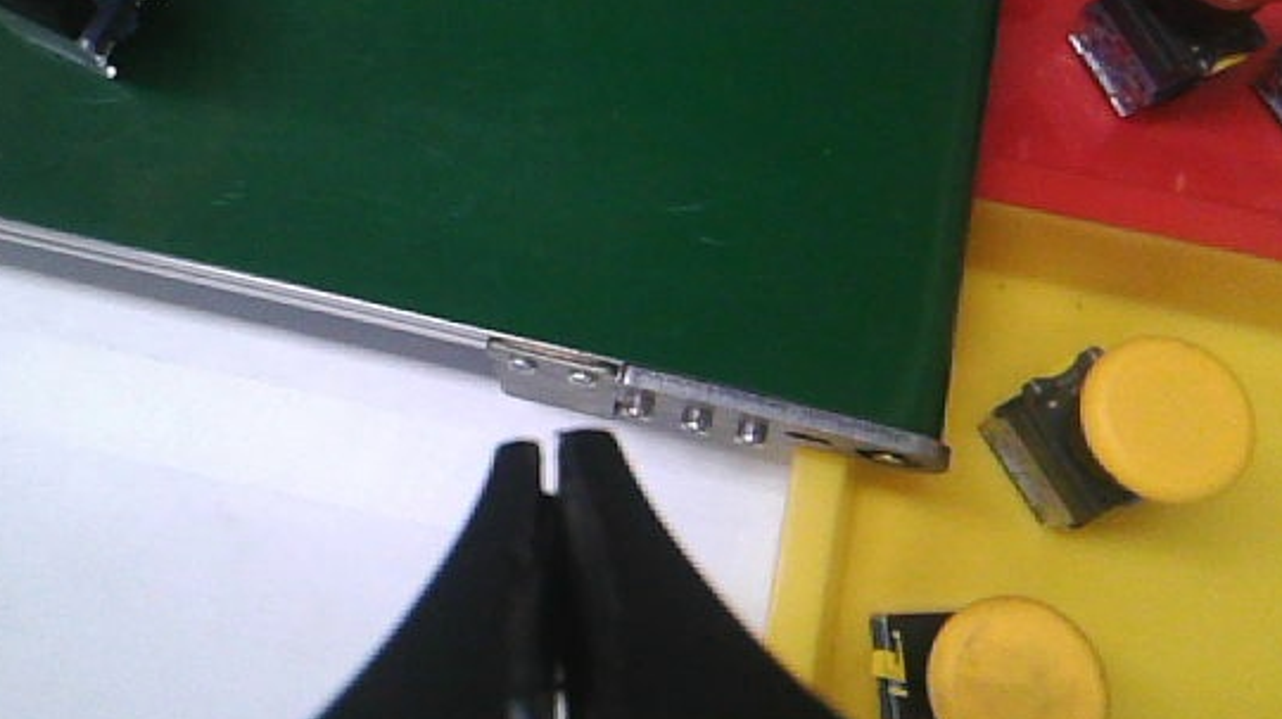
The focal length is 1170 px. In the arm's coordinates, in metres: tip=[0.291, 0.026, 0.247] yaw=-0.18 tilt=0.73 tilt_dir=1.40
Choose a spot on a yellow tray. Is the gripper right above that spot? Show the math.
Yellow tray: pixel (1219, 620)
Where the gripper would land: (582, 611)
Gap right in the picture ≈ 0.175 m
Gap up in the picture ≈ -0.003 m
Picture right, in the arm's axes = (cos(yaw), sin(yaw)) = (cos(-0.18), sin(-0.18)) = (0.984, -0.179)
Picture up, in the arm's axes = (-sin(yaw), cos(yaw)) = (0.179, 0.984)
Move = gap right × picture right + gap up × picture up = 0.175 × (0.984, -0.179) + (-0.003) × (0.179, 0.984) = (0.172, -0.034) m
New position = tip + move = (0.291, 0.026) + (0.172, -0.034) = (0.463, -0.008) m
Length of the move = √(0.172² + (-0.034)²) = 0.175 m
Lined up (within 0.02 m)? 0.175 ≥ 0.02, so no
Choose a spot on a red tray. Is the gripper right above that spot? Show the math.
Red tray: pixel (1242, 143)
Where the gripper would land: (582, 611)
Gap right in the picture ≈ 0.209 m
Gap up in the picture ≈ 0.136 m
Picture right, in the arm's axes = (cos(yaw), sin(yaw)) = (cos(-0.18), sin(-0.18)) = (0.984, -0.179)
Picture up, in the arm's axes = (-sin(yaw), cos(yaw)) = (0.179, 0.984)
Move = gap right × picture right + gap up × picture up = 0.209 × (0.984, -0.179) + 0.136 × (0.179, 0.984) = (0.230, 0.096) m
New position = tip + move = (0.291, 0.026) + (0.230, 0.096) = (0.521, 0.122) m
Length of the move = √(0.230² + 0.096²) = 0.249 m
Lined up (within 0.02 m)? 0.249 ≥ 0.02, so no
